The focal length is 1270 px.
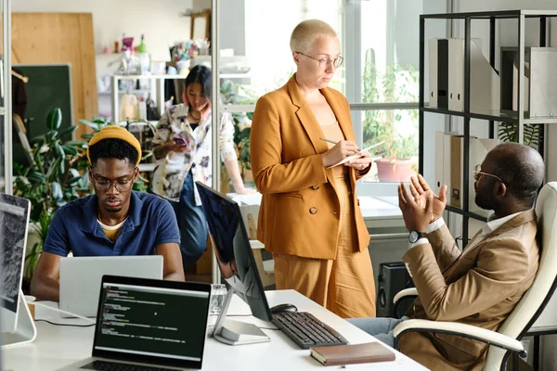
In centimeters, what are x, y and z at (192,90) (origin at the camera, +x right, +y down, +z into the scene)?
(-51, -56, 749)

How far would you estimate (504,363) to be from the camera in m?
3.95

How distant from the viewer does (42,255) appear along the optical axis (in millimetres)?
4441

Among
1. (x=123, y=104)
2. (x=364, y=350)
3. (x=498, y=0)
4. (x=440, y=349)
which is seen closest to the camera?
(x=364, y=350)

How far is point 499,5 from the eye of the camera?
6.85 m

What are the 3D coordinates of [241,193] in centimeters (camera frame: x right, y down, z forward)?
(-20, 4, 708)

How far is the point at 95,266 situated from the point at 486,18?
3350 mm

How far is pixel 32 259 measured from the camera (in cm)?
878

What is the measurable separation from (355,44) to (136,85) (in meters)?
5.74

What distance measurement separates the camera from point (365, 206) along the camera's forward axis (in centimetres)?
753

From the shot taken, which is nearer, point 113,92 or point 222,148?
point 222,148

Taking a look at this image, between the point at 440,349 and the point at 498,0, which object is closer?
the point at 440,349

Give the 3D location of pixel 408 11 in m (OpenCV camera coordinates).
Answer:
(0.77, -1.02, 7.46)

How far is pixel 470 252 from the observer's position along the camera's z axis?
4.12m

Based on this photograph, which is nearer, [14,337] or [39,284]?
[14,337]

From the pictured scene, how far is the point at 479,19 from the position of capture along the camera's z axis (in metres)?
6.86

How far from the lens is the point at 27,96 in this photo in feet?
45.9

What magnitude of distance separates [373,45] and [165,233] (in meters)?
3.18

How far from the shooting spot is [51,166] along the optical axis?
9.32 meters

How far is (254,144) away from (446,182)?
1622 mm

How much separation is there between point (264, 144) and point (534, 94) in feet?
4.10

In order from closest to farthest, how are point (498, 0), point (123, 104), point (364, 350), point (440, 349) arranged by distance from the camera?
point (364, 350)
point (440, 349)
point (498, 0)
point (123, 104)

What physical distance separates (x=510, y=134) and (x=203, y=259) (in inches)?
89.6
